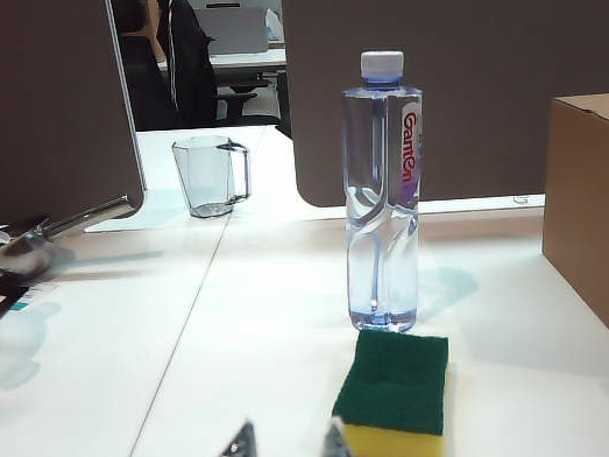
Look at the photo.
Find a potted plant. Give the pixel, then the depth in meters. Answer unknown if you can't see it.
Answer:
unknown
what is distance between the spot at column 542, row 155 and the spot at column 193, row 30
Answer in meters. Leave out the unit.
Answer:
2.592
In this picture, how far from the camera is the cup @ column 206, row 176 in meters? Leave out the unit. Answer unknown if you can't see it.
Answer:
0.743
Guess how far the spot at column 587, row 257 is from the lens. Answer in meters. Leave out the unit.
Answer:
0.468
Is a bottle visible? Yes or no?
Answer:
yes
